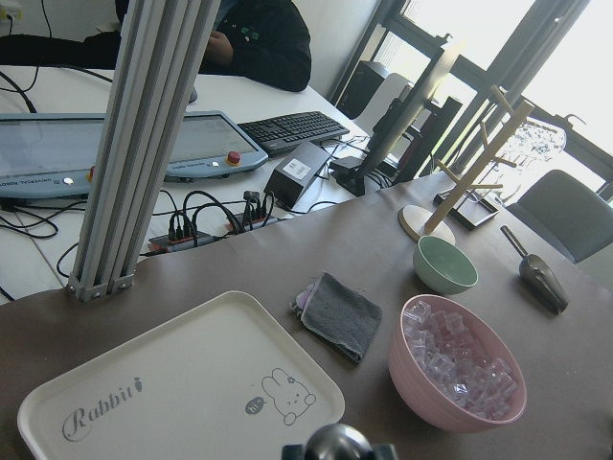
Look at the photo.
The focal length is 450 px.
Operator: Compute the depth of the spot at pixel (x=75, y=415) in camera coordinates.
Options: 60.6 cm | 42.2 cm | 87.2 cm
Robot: 42.2 cm
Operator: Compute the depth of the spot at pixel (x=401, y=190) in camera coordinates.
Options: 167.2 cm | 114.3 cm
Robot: 114.3 cm
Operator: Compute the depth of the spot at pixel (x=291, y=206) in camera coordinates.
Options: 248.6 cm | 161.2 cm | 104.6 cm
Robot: 104.6 cm
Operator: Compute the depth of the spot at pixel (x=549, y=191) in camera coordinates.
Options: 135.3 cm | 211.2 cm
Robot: 211.2 cm
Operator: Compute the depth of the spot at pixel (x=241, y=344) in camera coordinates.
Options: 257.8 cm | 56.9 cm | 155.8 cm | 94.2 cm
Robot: 56.9 cm
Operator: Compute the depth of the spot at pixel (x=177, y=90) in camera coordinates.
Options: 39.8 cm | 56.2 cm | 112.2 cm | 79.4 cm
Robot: 39.8 cm
